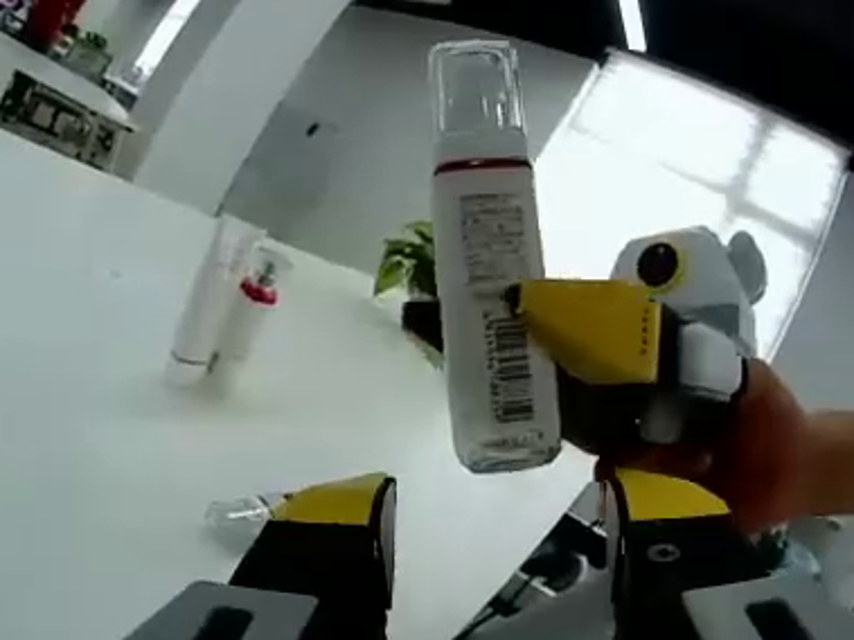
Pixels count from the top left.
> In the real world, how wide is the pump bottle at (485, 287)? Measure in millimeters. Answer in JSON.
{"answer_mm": 27}
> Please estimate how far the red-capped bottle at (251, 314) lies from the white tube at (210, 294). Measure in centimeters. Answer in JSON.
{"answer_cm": 5.7}
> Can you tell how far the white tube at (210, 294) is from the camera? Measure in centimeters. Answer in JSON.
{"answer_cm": 39.0}
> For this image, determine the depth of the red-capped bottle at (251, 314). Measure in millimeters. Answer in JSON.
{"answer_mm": 438}
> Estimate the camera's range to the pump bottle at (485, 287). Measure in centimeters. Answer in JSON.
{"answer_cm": 11.4}
